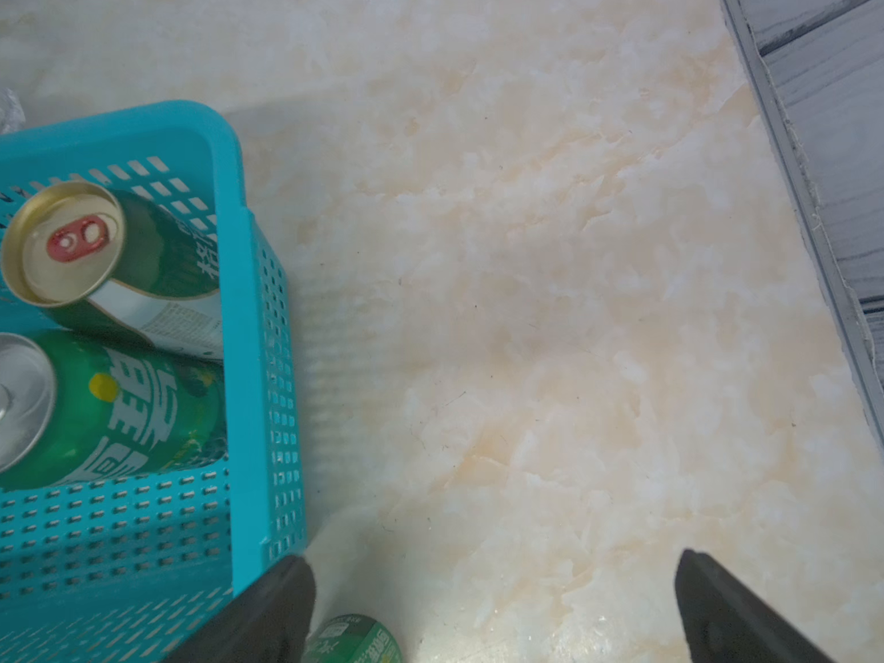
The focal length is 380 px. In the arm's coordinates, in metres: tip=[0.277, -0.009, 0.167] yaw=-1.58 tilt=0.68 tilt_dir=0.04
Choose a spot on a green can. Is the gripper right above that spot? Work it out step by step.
Green can: at (71, 409)
Going straight down, the gripper lands at: (508, 480)
Error right in the picture ~ -0.173 m
Error up in the picture ~ 0.036 m
Picture right, in the arm's axes = (cos(yaw), sin(yaw)) = (cos(-1.58), sin(-1.58)) = (-0.009, -1.000)
Picture up, in the arm's axes = (-sin(yaw), cos(yaw)) = (1.000, -0.009)
Move = error right * picture right + error up * picture up = -0.173 * (-0.009, -1.000) + 0.036 * (1.000, -0.009) = (0.038, 0.173) m
Target = tip + move = (0.277, -0.009) + (0.038, 0.173) = (0.315, 0.164) m
Distance to move = sqrt(0.038**2 + 0.173**2) = 0.177 m
Lined up (within 0.02 m)? 0.177 >= 0.02, so no
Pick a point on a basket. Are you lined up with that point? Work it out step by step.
Basket: at (94, 569)
Going straight down, the gripper lands at: (508, 480)
Error right in the picture ~ -0.268 m
Error up in the picture ~ -0.052 m
Picture right, in the arm's axes = (cos(yaw), sin(yaw)) = (cos(-1.58), sin(-1.58)) = (-0.009, -1.000)
Picture up, in the arm's axes = (-sin(yaw), cos(yaw)) = (1.000, -0.009)
Move = error right * picture right + error up * picture up = -0.268 * (-0.009, -1.000) + (-0.052) * (1.000, -0.009) = (-0.050, 0.268) m
Target = tip + move = (0.277, -0.009) + (-0.050, 0.268) = (0.227, 0.259) m
Distance to move = sqrt((-0.050)**2 + 0.268**2) = 0.273 m
Lined up (within 0.02 m)? 0.273 >= 0.02, so no
